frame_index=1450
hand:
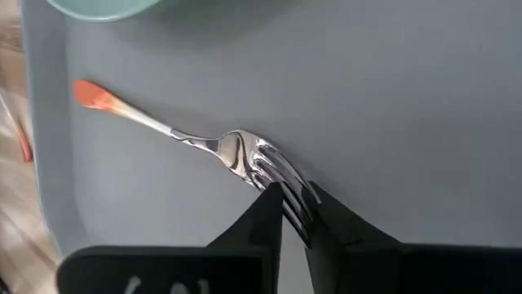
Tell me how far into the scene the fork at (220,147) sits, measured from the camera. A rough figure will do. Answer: 13 centimeters
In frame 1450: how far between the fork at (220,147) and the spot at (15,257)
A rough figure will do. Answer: 36 centimeters
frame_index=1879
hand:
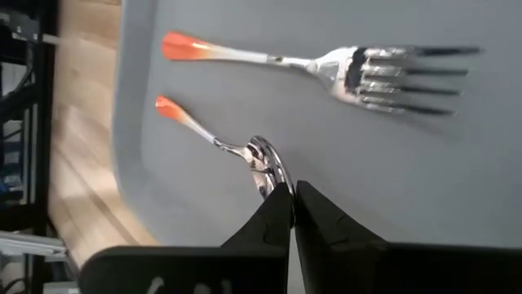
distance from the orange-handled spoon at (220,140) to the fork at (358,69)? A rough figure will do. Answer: 10 centimeters
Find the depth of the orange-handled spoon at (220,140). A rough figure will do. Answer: 18 centimeters
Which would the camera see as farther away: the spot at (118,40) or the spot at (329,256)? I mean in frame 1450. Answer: the spot at (118,40)
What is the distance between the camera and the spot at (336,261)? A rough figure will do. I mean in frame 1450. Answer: 7 centimeters
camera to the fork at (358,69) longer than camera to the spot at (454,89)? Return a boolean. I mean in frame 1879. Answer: true
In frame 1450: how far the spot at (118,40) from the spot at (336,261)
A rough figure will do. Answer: 17 centimeters
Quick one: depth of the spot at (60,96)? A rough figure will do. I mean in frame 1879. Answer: 41 centimeters
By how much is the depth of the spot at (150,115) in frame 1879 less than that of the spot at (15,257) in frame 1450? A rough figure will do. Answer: 7 centimeters
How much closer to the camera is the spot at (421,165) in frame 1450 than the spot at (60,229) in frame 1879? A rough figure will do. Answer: 37 centimeters
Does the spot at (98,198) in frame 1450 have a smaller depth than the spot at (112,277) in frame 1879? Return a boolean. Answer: false
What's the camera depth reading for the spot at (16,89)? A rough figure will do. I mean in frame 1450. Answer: 24 centimeters
